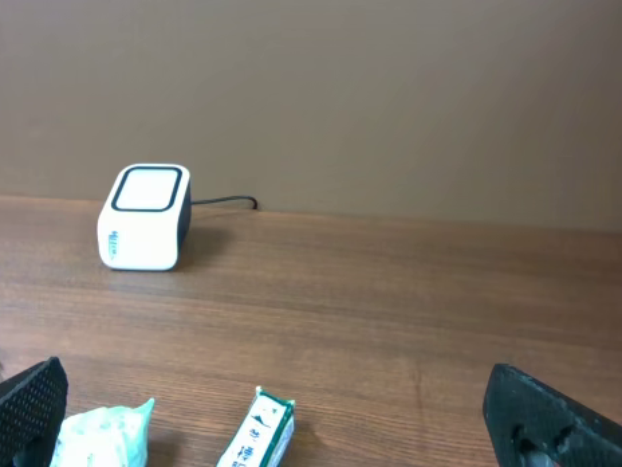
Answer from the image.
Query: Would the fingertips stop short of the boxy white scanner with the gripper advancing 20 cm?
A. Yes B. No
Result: A. Yes
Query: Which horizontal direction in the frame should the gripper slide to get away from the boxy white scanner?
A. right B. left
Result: A. right
